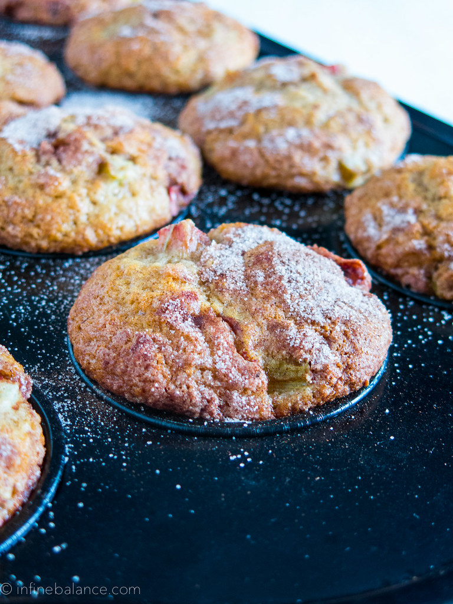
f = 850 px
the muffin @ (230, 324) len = 7.9 cm
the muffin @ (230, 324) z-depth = 20.7 cm
